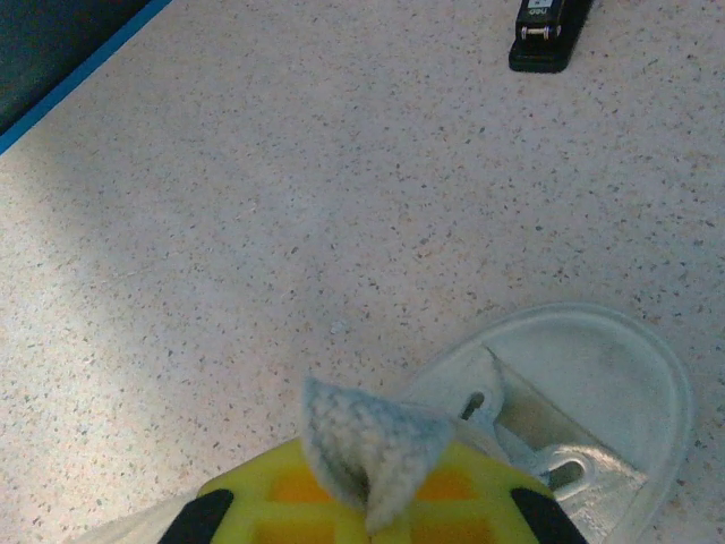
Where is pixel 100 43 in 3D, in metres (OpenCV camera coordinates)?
(-0.326, -0.288, 0.542)

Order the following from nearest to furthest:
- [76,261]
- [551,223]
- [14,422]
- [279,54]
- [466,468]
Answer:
[466,468] → [551,223] → [14,422] → [76,261] → [279,54]

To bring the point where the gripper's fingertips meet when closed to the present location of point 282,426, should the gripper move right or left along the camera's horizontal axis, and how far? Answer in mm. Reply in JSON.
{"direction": "left", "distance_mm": 46}

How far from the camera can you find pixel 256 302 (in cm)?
28.2

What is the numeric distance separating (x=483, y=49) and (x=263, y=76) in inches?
7.35

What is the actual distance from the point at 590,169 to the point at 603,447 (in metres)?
0.160

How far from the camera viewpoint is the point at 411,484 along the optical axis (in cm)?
6.4

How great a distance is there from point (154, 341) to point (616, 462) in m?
0.272

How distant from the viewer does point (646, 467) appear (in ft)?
0.466

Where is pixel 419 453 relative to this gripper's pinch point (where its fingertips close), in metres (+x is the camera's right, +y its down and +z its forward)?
(0.007, -0.007, -0.025)

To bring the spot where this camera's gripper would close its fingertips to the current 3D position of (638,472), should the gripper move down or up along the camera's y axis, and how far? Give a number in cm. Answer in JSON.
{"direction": "down", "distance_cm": 2.8}

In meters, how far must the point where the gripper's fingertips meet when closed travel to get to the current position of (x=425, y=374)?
0.087

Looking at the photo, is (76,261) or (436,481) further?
(76,261)

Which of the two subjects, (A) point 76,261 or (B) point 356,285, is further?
(A) point 76,261

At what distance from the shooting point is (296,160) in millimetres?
324

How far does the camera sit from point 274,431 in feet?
0.792

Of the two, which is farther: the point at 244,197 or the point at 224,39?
the point at 224,39

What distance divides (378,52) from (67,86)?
40.7 centimetres

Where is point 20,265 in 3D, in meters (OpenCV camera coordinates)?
(-0.302, -0.010, 0.385)

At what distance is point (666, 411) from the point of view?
0.147m

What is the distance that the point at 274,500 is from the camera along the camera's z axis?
2.50 inches

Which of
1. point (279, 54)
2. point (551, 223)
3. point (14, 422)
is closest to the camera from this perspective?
point (551, 223)

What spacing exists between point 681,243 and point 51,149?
54.7 centimetres

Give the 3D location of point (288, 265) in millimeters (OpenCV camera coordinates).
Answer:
(-49, -7, 286)

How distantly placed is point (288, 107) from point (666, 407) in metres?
0.317

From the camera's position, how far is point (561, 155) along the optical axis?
25.3cm

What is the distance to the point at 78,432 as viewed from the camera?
0.939 ft
